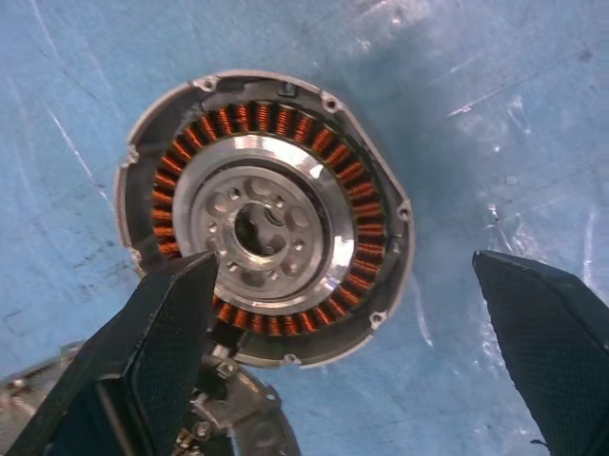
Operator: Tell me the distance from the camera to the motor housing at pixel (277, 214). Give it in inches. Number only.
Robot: 5
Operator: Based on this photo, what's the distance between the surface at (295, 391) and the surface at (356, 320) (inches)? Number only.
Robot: 3
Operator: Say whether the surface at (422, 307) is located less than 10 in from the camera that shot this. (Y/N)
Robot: Y
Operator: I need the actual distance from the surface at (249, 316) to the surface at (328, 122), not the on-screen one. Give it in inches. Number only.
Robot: 3
